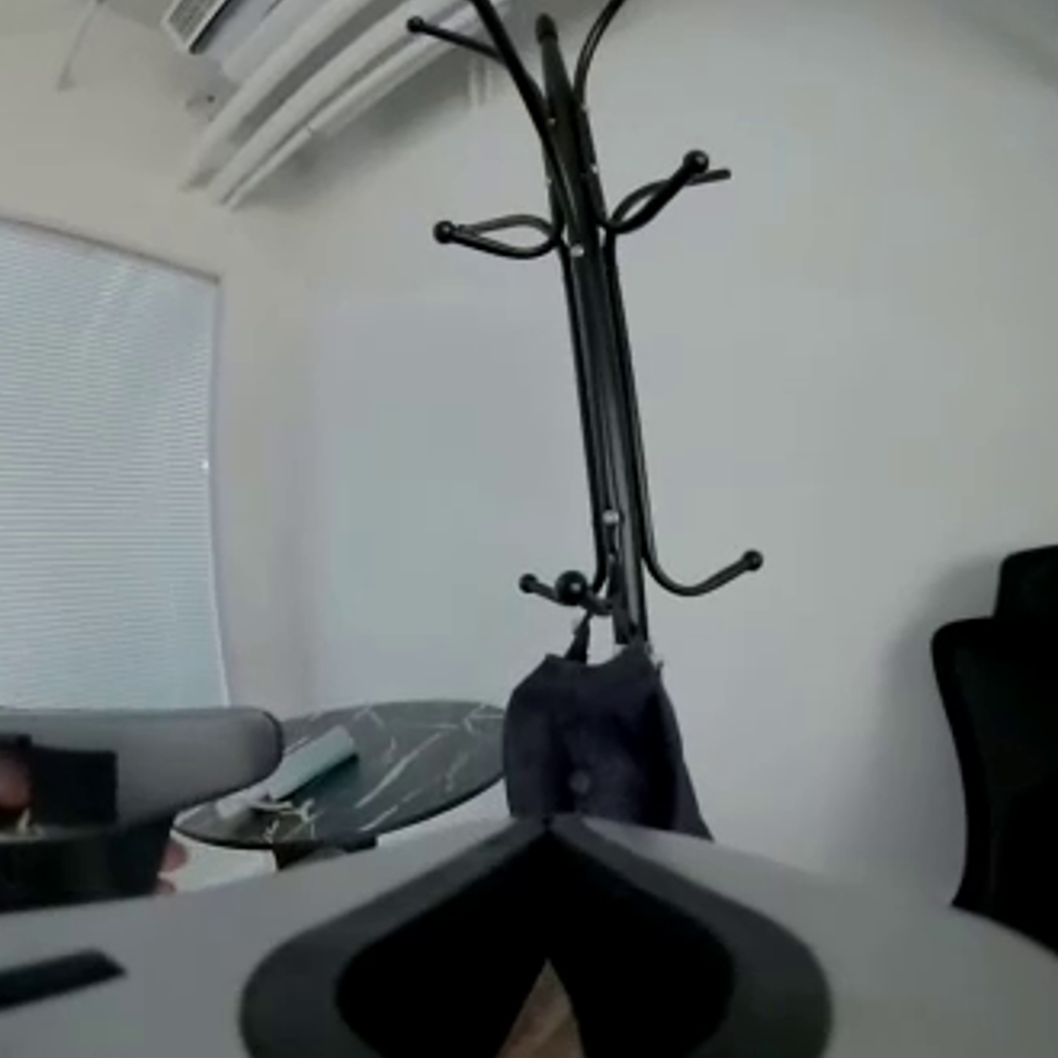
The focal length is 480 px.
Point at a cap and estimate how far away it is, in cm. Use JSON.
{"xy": [594, 735], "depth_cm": 32.0}
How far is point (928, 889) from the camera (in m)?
0.735
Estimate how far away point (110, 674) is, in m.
1.259
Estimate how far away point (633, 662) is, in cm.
31.4
